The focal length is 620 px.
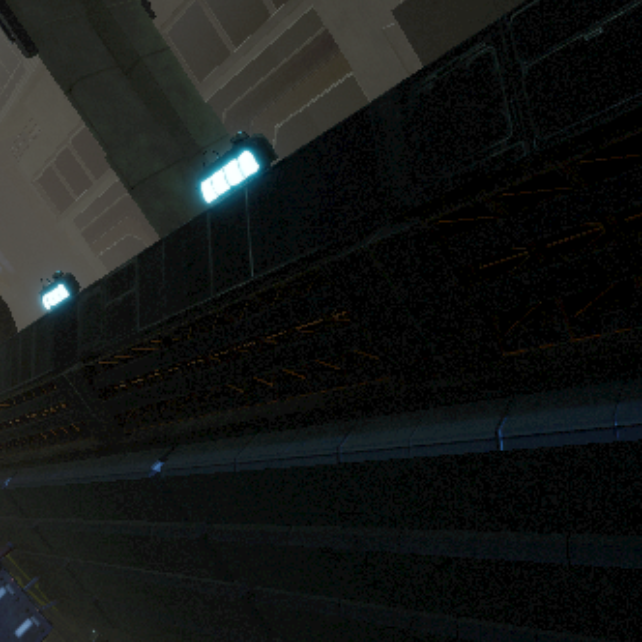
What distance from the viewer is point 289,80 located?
70.6ft

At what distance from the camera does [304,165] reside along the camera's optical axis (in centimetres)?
496

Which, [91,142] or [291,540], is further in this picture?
[91,142]

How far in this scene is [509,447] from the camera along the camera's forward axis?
396cm

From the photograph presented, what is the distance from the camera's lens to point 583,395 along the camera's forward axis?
151 inches

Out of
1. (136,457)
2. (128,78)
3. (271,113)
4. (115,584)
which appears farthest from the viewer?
(271,113)

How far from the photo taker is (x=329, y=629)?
6.98m

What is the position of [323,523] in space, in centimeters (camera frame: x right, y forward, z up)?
(2, 579, -177)

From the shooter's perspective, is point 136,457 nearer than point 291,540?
No

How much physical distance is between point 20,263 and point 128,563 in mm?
37047

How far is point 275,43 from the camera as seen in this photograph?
21.0 meters

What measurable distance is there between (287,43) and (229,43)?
2.70m

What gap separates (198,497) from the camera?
7.06m

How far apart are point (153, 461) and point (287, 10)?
56.2ft

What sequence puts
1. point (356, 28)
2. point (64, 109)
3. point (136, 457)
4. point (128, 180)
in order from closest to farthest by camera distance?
1. point (136, 457)
2. point (128, 180)
3. point (356, 28)
4. point (64, 109)

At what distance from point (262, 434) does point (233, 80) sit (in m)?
19.8

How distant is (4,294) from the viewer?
145 ft

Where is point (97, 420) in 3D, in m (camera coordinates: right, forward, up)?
(-3.15, 8.95, -1.36)

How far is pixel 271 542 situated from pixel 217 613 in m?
2.82

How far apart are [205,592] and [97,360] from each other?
3.38 metres

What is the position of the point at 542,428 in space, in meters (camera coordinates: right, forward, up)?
(1.33, 3.81, -0.62)

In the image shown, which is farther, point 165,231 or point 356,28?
point 356,28

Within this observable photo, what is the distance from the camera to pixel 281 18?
789 inches
